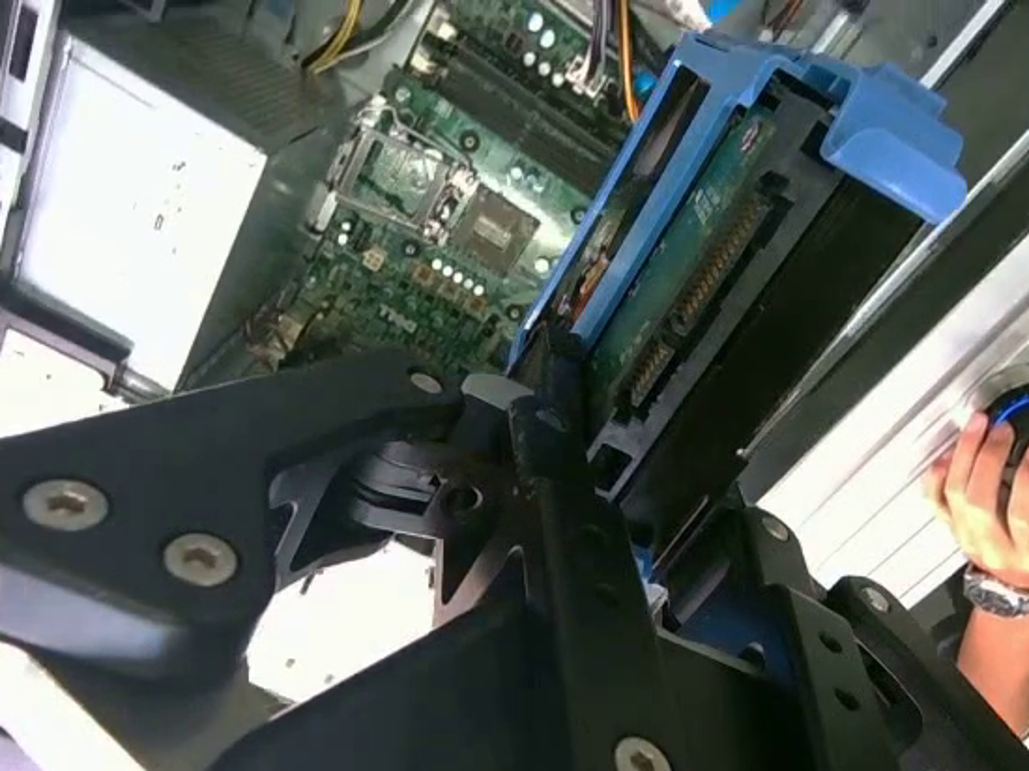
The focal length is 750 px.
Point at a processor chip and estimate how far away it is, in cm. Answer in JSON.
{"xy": [496, 229], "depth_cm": 44.3}
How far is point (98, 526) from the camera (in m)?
0.065
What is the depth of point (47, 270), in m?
0.321
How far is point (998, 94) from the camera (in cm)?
33.3
